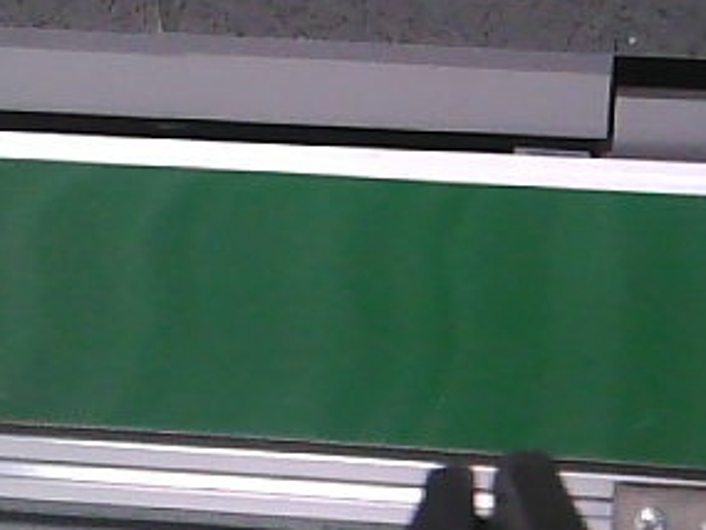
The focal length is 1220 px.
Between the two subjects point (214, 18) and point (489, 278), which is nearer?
point (489, 278)

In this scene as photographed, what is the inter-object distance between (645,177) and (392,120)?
0.433ft

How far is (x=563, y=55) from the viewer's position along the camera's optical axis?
1.921ft

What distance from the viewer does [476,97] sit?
607 millimetres

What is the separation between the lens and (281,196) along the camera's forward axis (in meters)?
0.418

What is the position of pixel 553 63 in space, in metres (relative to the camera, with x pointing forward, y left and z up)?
(0.588, -0.098, 0.099)

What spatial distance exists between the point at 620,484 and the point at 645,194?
0.484ft

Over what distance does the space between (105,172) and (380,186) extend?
98mm

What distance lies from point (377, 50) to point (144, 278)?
26.2 cm

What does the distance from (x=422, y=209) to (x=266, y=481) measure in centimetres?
13.2

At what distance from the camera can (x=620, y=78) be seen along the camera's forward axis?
59.2 centimetres

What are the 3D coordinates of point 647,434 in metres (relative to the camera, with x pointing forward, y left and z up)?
(0.299, -0.073, -0.042)

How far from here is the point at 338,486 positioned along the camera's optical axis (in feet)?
0.996

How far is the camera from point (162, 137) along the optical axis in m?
0.648

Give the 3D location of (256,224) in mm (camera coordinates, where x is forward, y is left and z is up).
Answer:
(403, 31, 13)

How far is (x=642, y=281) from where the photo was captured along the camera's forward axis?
1.188 feet

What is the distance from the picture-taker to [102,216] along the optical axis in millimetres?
411

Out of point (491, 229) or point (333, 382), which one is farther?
point (491, 229)

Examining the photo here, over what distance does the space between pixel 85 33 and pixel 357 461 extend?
381mm

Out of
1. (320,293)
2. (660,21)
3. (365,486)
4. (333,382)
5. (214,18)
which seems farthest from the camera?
(214,18)

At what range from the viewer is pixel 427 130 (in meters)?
0.621

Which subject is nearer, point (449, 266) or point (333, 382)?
point (333, 382)

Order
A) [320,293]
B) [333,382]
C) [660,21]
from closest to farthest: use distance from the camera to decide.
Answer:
1. [333,382]
2. [320,293]
3. [660,21]
